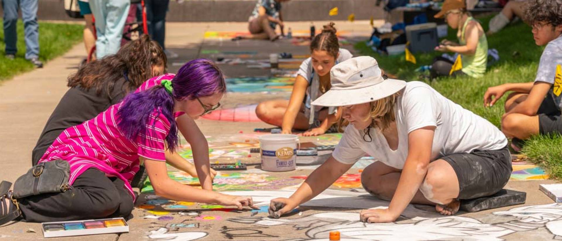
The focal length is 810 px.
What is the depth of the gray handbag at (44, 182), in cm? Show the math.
Edges: (14, 183), (70, 174)
True span across the view: about 26.8 cm
Span in pixels = sqrt((70 - 14)^2 + (183 - 174)^2) = 57 px
Distance = focal length * true span / span in pixels = 810 * 26.8 / 57 = 380.8 cm
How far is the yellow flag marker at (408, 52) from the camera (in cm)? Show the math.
Edges: (406, 43), (415, 63)
True span across the view: about 25.2 cm
Span in pixels = sqrt((415 - 406)^2 + (63 - 43)^2) = 22 px
Distance = focal length * true span / span in pixels = 810 * 25.2 / 22 = 927.8 cm
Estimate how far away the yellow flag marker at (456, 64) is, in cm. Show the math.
Edges: (460, 54), (449, 75)
True span across the view: about 23.5 cm
Span in pixels = sqrt((460 - 449)^2 + (75 - 54)^2) = 24 px
Distance = focal length * true span / span in pixels = 810 * 23.5 / 24 = 793.1 cm
